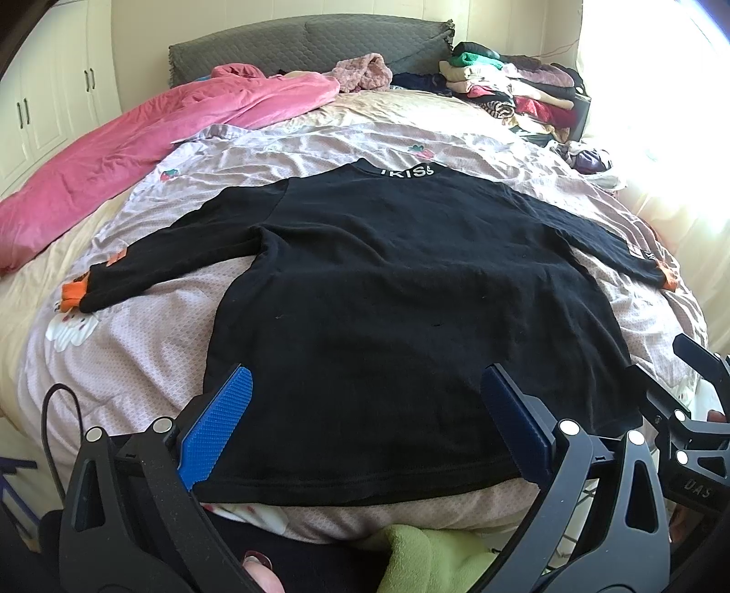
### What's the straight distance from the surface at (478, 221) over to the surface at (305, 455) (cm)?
About 33.6 cm.

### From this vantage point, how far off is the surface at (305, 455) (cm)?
About 16.5 cm.

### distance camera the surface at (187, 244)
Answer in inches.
About 11.7 in.

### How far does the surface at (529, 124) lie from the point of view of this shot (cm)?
About 132.0 cm.

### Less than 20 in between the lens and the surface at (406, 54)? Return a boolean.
False

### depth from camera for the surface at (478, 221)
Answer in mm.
About 348 mm.

